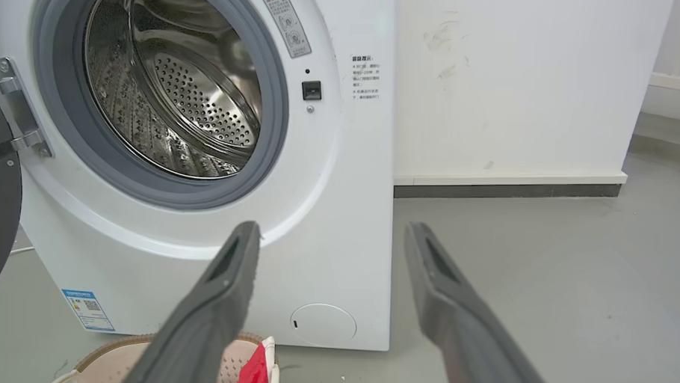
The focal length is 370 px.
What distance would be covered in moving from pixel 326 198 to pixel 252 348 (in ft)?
0.836

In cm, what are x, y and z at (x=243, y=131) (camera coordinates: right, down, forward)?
(-23.1, -14.3, 88.6)

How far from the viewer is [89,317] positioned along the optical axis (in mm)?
689

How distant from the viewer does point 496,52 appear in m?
0.946

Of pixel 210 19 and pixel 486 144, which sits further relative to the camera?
pixel 486 144

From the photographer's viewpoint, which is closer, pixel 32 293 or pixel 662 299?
pixel 662 299

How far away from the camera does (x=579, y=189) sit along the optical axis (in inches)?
43.08

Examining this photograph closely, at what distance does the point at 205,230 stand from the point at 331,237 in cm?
20.1

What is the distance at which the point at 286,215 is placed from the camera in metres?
0.538

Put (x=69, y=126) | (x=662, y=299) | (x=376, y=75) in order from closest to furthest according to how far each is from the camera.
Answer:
(x=376, y=75) < (x=69, y=126) < (x=662, y=299)

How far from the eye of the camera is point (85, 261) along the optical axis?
0.609 metres

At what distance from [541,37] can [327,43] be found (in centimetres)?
73.4

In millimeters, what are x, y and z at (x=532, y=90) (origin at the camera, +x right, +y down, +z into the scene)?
(489, -258, 979)

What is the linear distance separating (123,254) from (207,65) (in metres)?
0.450

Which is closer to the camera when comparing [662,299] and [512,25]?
[662,299]

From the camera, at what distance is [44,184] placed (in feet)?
1.790

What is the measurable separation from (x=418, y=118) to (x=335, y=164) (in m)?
0.634

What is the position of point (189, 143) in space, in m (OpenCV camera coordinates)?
(-0.364, -0.114, 0.885)

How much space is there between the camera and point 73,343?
73.1 cm

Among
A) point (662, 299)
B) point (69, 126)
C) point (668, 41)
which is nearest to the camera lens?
point (69, 126)

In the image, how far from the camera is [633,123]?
3.248ft

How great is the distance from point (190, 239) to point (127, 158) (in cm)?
16.4

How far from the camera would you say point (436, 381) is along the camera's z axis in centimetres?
62.5
